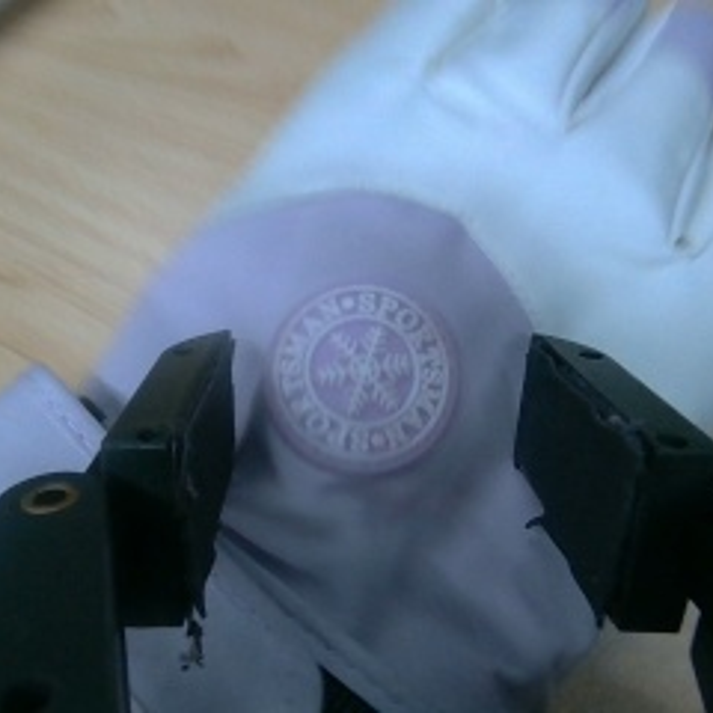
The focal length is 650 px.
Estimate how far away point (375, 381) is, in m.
0.099
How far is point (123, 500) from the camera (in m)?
0.070
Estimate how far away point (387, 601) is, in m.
0.093
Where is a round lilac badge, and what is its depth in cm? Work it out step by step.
Pixel: (363, 375)
Edge pixels: (271, 378), (456, 378)
Apparent size = 456 - 271 = 185 px
True size ≈ 2.8 cm
Distance = focal length × true size / apparent size = 650 × 2.8 / 185 = 9.8 cm
